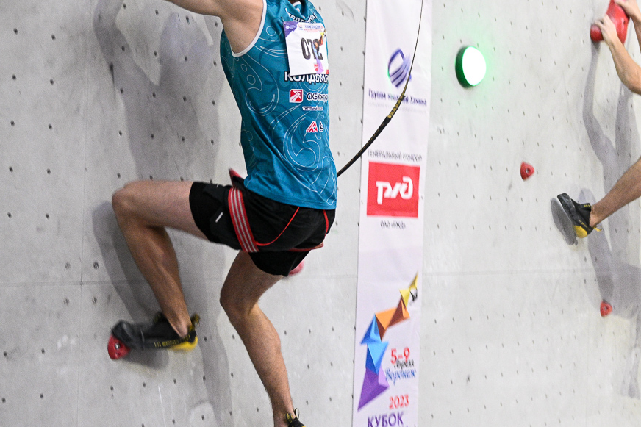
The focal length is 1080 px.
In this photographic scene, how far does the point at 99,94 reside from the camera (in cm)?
237

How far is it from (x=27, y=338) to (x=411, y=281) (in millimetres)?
1247

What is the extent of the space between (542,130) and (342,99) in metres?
1.00

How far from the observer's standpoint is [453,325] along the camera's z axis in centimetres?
332

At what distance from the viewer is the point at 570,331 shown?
379 centimetres

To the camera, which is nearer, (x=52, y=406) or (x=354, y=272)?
(x=52, y=406)

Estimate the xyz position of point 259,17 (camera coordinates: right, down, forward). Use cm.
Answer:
(-13, -41, 229)

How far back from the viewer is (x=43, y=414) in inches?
89.4

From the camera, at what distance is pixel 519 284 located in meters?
3.57

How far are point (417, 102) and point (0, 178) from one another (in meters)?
1.36

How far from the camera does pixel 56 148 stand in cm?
229

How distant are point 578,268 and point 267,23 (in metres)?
1.93

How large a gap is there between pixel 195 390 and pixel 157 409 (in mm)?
117

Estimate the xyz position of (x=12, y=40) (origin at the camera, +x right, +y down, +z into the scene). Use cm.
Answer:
(-61, -34, 221)

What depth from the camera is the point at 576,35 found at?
3.79 metres

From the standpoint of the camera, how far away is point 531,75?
3.58 meters

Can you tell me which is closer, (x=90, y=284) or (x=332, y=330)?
(x=90, y=284)

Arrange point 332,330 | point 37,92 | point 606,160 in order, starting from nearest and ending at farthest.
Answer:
point 37,92, point 332,330, point 606,160

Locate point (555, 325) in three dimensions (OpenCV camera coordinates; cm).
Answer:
(82, 39, 372)

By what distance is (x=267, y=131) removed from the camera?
2.34 metres

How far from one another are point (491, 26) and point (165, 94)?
1324 mm

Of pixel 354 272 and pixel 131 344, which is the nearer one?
pixel 131 344

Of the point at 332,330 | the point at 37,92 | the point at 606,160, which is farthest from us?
the point at 606,160
